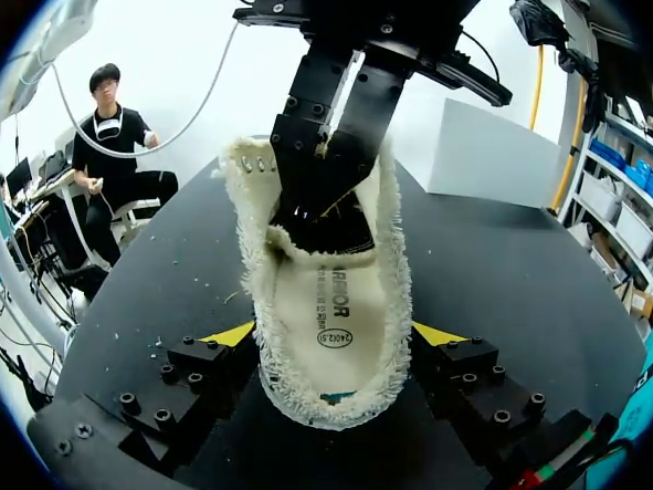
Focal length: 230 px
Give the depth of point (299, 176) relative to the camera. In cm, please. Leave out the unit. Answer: 10.1
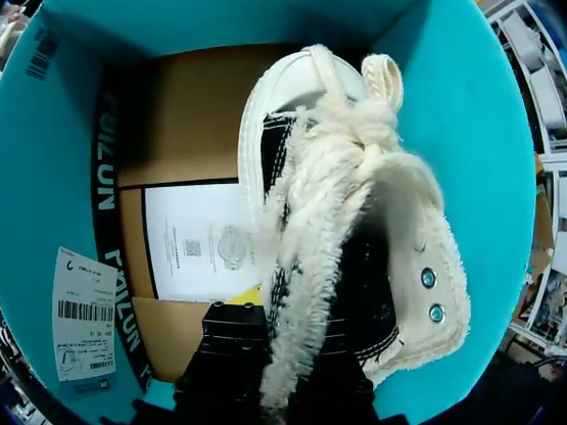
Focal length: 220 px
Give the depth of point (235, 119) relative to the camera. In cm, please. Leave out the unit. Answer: 17.5
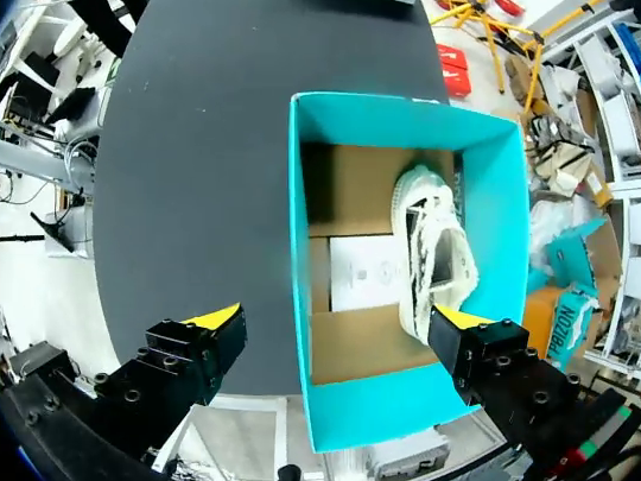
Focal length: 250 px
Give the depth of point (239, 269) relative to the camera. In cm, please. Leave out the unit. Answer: 35.9
